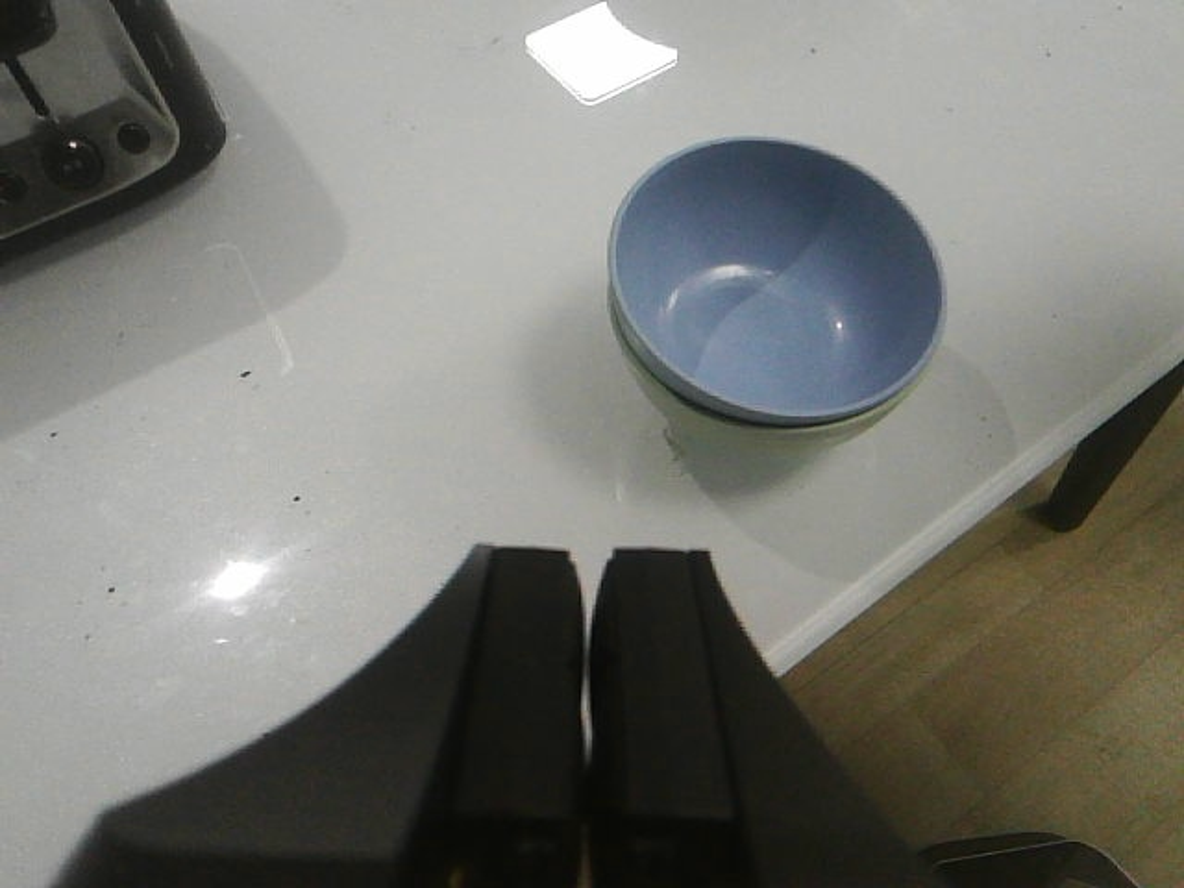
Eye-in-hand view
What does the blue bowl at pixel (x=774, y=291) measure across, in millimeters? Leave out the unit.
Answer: 130
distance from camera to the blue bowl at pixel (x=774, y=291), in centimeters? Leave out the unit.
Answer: 41.6
